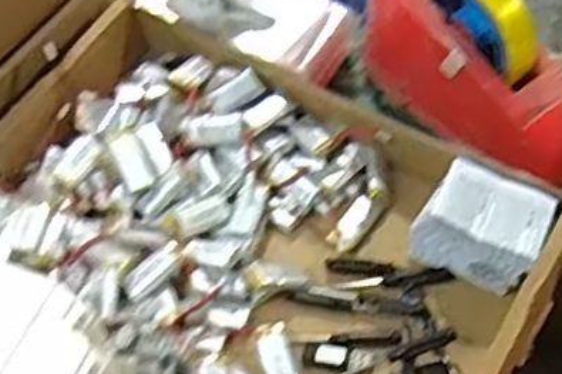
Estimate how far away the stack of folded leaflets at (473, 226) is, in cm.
56.6
